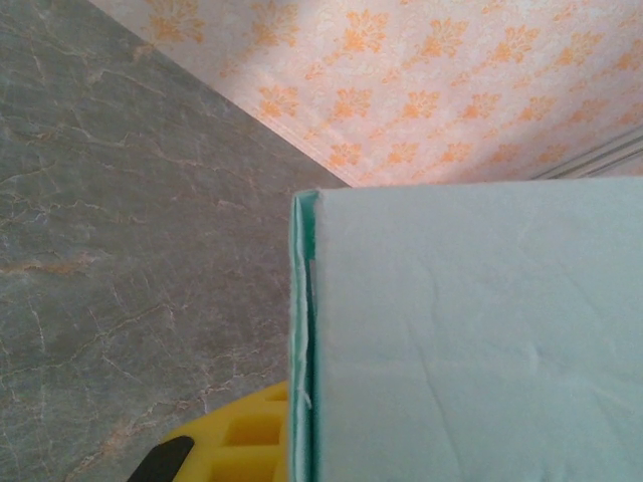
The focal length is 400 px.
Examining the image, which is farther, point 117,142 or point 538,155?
point 538,155

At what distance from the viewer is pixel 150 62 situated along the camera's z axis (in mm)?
363

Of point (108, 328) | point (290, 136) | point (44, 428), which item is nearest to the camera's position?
point (44, 428)

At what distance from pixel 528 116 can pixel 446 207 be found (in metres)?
0.627

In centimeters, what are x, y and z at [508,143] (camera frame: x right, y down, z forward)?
(30.7, -15.8, 62.7)

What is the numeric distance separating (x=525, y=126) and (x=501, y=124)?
0.047 m

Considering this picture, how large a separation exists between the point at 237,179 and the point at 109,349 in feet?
0.709

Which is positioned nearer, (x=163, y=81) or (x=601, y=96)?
(x=163, y=81)

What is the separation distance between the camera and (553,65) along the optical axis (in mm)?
499

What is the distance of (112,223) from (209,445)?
235mm

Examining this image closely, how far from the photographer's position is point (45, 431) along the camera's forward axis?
18.5 centimetres

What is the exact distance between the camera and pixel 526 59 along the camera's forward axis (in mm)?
483

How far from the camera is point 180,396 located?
0.813ft

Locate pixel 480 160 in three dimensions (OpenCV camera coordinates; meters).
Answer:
(0.273, -0.136, 0.655)

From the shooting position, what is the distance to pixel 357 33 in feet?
1.343

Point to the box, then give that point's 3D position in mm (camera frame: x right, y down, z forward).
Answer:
[472,342], at (18, 12, 45)

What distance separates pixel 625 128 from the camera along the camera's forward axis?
0.649 metres

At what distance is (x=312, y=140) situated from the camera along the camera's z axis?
0.536 metres
